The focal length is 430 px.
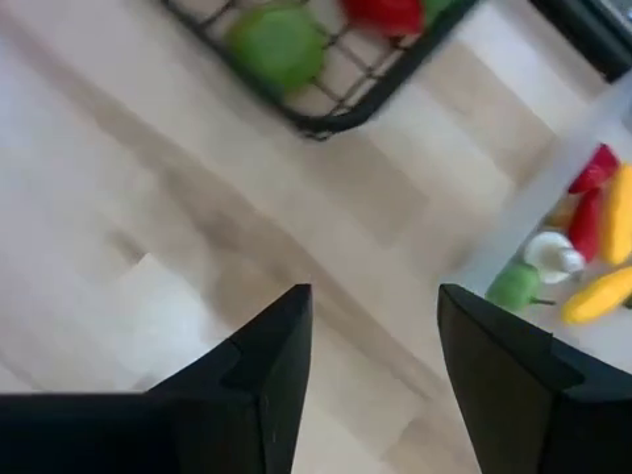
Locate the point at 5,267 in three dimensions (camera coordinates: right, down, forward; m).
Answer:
(-0.160, 0.016, 0.230)

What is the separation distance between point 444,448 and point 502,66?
234 mm

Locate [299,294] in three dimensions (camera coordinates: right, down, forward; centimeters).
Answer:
(-0.4, 1.3, 10.1)

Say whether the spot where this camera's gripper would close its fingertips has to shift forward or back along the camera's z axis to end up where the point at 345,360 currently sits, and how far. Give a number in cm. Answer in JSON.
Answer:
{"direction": "forward", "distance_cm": 13.3}

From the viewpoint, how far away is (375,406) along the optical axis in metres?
0.24

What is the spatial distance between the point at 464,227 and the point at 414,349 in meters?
0.08

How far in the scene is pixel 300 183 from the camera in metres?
0.25

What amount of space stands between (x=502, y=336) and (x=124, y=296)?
208 millimetres

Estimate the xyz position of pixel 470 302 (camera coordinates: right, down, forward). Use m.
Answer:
(0.034, 0.014, 0.093)

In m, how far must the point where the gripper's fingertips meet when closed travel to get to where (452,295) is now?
0.02

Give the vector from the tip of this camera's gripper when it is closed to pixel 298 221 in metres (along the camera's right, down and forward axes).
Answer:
(-0.028, -0.026, 0.136)

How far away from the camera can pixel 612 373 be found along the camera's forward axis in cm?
6.2

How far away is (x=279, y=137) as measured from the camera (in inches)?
9.69

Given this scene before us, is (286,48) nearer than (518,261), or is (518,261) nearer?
(286,48)

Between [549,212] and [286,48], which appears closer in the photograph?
[286,48]

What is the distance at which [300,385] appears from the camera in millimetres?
88

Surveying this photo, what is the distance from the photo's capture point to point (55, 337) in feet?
0.75

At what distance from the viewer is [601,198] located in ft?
0.81

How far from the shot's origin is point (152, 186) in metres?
0.24

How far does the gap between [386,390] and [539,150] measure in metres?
0.17

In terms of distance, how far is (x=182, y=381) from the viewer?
0.206 ft

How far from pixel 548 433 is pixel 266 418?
4.2 cm

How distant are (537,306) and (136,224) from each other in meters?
0.24

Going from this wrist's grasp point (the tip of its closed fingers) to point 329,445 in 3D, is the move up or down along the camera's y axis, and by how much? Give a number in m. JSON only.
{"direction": "down", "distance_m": 0.098}

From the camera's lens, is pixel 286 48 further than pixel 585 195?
No
